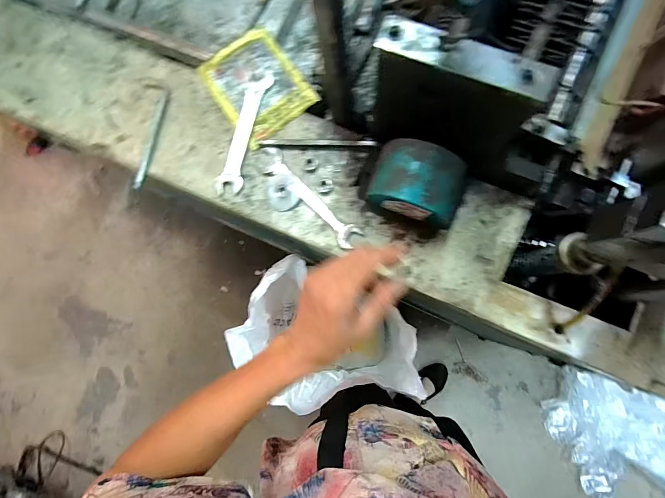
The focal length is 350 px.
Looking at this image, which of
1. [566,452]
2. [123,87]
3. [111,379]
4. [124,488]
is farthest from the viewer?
[111,379]

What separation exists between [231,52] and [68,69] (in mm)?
252

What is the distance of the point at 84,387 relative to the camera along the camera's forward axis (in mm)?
1414

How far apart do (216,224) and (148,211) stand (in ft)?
1.020

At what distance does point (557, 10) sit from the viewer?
0.421 m

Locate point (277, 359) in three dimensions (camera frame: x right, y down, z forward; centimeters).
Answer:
(-5.2, 10.6, 32.5)

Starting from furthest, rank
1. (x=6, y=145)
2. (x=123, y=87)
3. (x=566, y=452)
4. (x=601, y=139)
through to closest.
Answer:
(x=6, y=145) → (x=566, y=452) → (x=123, y=87) → (x=601, y=139)

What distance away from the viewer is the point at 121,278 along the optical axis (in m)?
1.469

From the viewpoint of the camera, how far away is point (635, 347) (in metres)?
0.406

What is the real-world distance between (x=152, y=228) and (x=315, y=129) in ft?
4.032

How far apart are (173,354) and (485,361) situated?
1.240 metres

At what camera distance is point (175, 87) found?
1.686 ft

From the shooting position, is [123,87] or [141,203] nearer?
[123,87]

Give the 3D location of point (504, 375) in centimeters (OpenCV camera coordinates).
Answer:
(64.7, 47.9, 128.6)

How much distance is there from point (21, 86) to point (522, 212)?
2.420 ft

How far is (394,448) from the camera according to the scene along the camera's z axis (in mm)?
394

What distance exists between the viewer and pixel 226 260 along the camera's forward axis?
1.421 metres

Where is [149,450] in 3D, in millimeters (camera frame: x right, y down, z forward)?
(-172, 191, 315)

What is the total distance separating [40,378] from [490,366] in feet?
6.151

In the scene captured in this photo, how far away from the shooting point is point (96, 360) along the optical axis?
1400 mm

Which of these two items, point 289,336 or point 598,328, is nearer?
point 289,336

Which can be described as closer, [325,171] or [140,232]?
[325,171]

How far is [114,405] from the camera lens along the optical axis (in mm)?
1399
